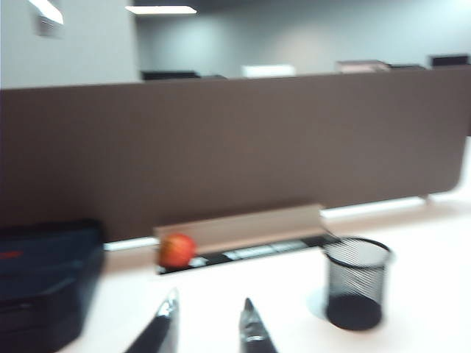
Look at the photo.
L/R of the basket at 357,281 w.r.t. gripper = right
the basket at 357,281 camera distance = 42.8 cm
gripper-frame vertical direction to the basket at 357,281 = down
